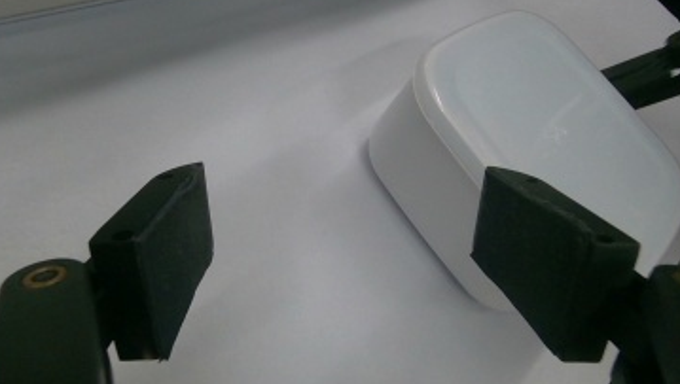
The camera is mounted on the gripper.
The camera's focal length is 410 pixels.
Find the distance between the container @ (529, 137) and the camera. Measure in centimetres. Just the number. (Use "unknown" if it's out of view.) 17.2
